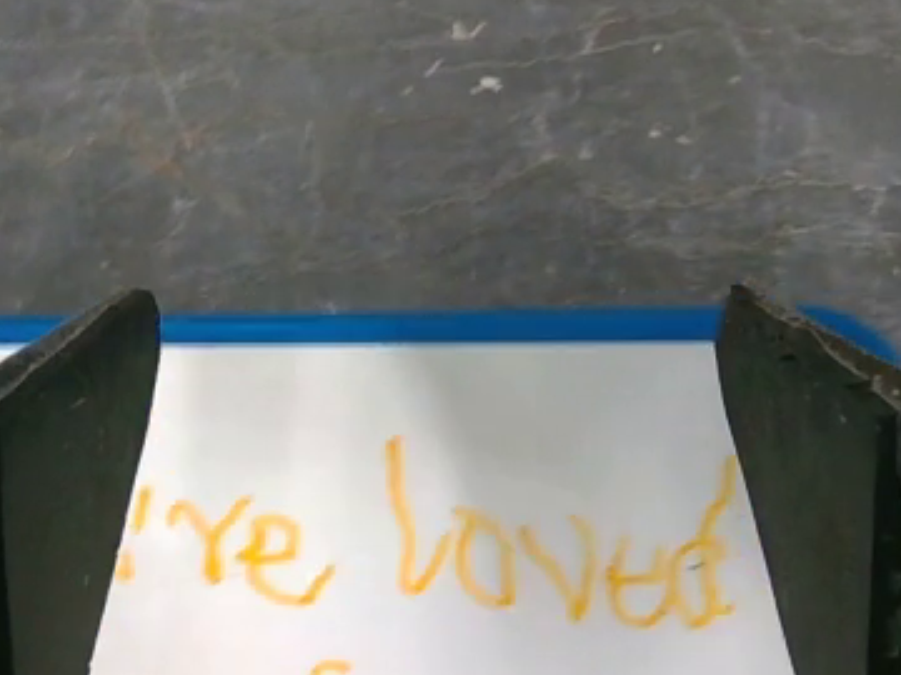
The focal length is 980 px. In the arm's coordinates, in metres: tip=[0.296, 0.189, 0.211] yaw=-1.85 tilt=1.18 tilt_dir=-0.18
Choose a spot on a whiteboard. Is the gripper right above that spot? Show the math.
Whiteboard: at (436, 556)
Where the gripper would land: (495, 358)
Error right in the picture ≈ -0.021 m
Error up in the picture ≈ -0.040 m
Picture right, in the arm's axes = (cos(yaw), sin(yaw)) = (cos(-1.85), sin(-1.85)) = (-0.276, -0.961)
Picture up, in the arm's axes = (-sin(yaw), cos(yaw)) = (0.961, -0.276)
Move = error right × picture right + error up × picture up = -0.021 × (-0.276, -0.961) + (-0.040) × (0.961, -0.276) = (-0.033, 0.031) m
New position = tip + move = (0.296, 0.189) + (-0.033, 0.031) = (0.263, 0.220) m
Length of the move = √((-0.033)² + 0.031²) = 0.045 m
Lined up (within 0.02 m)? 0.045 ≥ 0.02, so no
